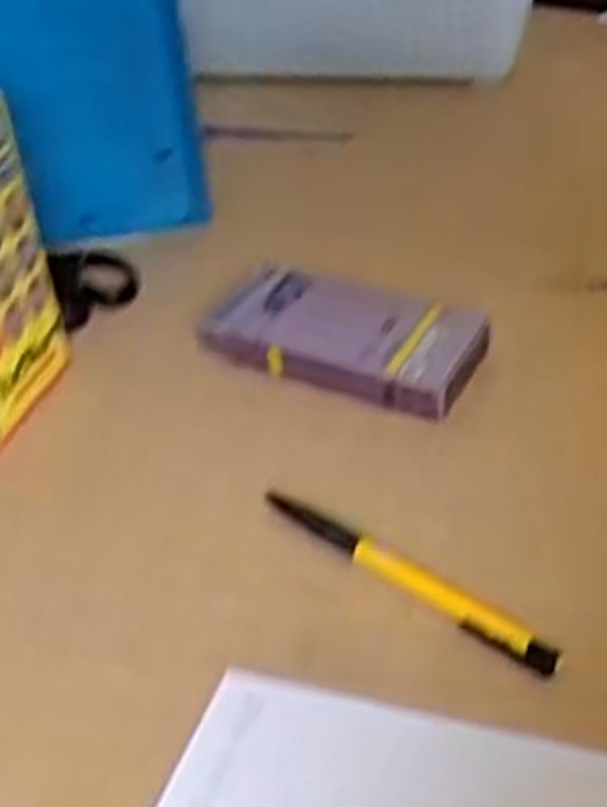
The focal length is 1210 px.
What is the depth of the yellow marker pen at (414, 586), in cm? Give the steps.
Edges: (266, 491), (557, 666)
True size across the view ≈ 13.2 cm
Size in pixels = √((557 - 266)² + (666 - 491)²) = 340 px
Distance = focal length × true size / size in pixels = 1210 × 13.2 / 340 = 47.0 cm
